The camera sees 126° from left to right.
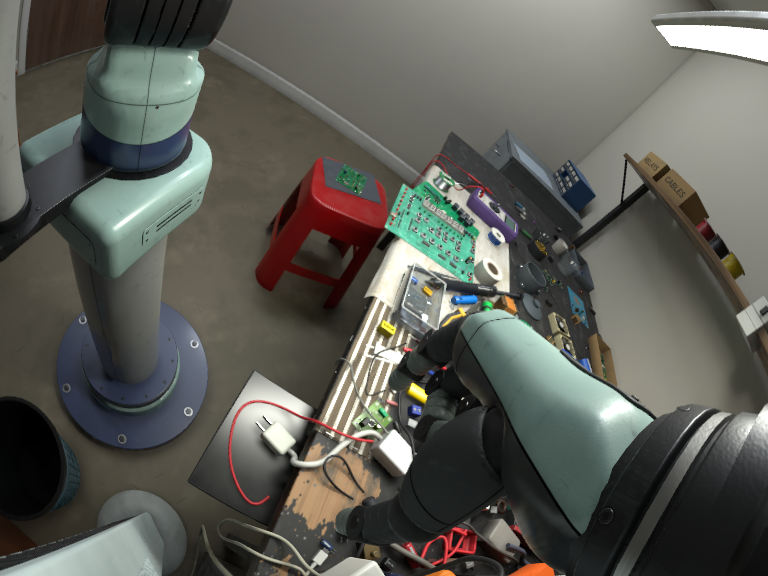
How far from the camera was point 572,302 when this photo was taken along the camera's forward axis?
1.053 metres

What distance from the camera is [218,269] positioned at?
1.200 m

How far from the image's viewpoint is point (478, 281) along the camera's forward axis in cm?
75.9

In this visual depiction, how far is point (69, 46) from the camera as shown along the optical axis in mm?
1155

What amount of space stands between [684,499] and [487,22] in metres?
2.299

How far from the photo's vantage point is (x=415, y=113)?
6.871 ft

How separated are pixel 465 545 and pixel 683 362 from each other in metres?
0.817

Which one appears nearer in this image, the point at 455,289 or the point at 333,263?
the point at 455,289

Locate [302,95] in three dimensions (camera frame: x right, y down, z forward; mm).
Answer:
(-577, -1363, 2179)

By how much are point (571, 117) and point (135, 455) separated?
2636mm

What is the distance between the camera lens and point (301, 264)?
1.445 m

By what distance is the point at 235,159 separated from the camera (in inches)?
61.59

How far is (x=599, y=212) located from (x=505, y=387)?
179.6 cm

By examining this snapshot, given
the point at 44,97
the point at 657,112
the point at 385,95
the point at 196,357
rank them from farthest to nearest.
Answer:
the point at 385,95
the point at 657,112
the point at 44,97
the point at 196,357

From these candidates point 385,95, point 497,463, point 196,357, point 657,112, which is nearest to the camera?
point 497,463

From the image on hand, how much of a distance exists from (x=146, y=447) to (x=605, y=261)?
175.1 centimetres

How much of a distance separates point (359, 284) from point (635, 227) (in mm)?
1252

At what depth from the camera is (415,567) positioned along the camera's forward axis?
320mm

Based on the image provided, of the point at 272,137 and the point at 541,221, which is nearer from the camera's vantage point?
the point at 541,221

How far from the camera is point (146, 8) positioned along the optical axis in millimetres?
179

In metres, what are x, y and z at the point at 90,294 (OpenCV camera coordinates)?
(-0.457, 0.010, 0.412)

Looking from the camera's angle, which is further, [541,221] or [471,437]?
[541,221]

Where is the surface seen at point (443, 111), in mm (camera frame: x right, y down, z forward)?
(382, -1135, 2036)
